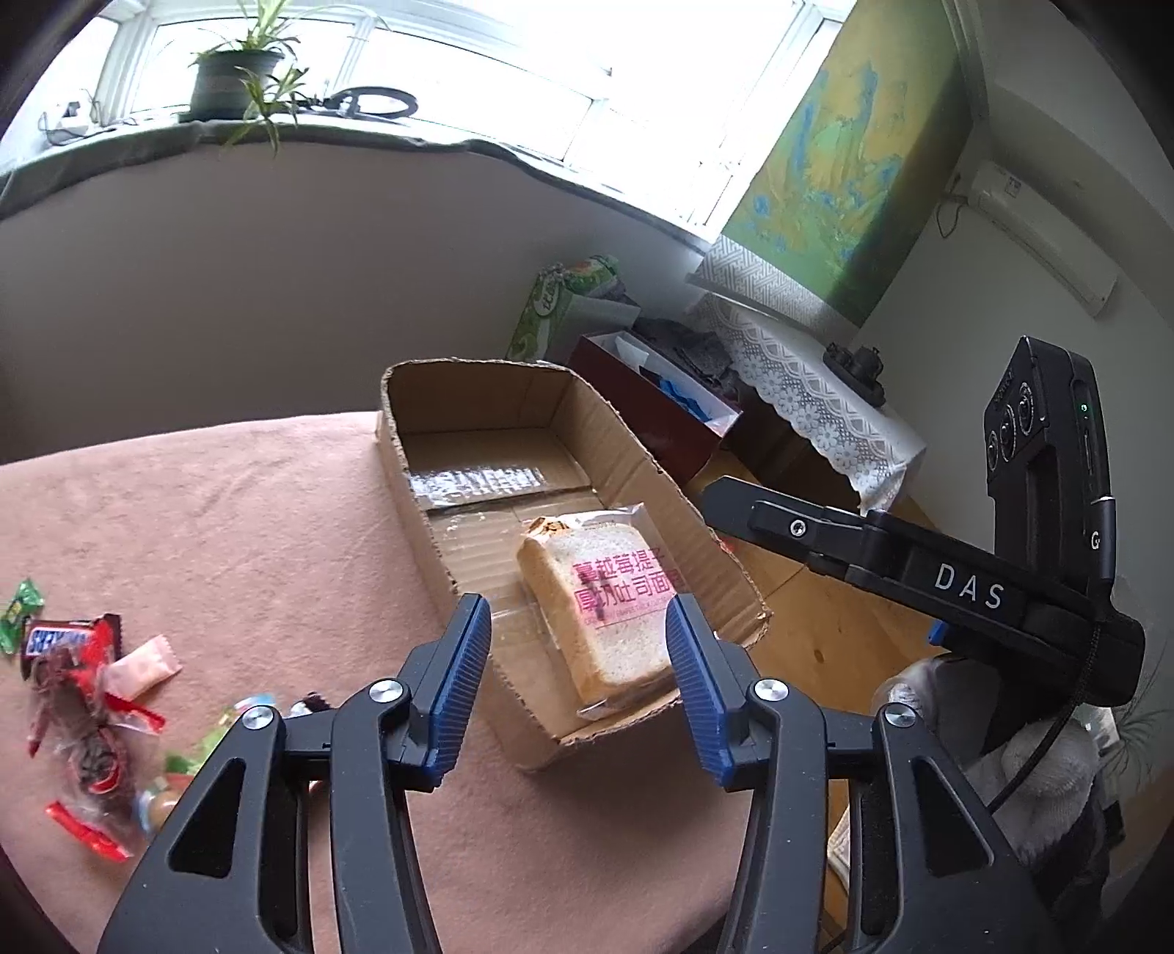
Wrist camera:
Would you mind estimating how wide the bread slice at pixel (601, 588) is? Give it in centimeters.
7.5 centimeters.
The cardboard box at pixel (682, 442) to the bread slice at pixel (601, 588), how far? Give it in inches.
21.8 inches.
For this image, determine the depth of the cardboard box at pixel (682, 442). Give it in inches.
29.7 inches.
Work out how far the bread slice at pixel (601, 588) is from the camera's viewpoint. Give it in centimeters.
24.3 centimeters.
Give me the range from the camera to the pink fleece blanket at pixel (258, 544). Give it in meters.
0.214 meters.
